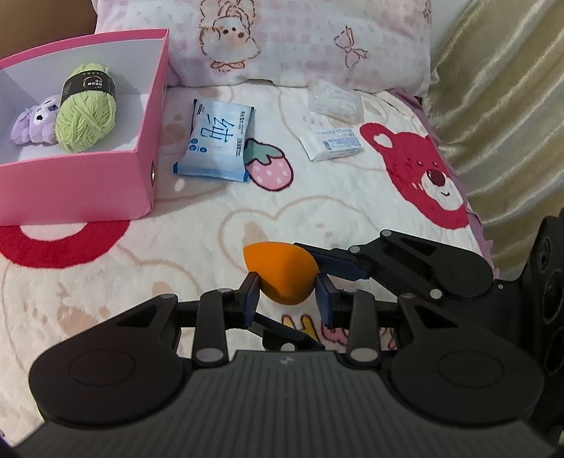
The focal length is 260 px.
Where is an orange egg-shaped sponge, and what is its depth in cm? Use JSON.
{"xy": [286, 269], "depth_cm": 14.7}
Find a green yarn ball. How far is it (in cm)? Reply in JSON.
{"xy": [87, 115], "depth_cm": 20.5}
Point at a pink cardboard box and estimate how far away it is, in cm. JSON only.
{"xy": [91, 196], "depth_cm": 18.3}
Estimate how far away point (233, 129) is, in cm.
30.4
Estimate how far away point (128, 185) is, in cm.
18.6
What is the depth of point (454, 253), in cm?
14.5
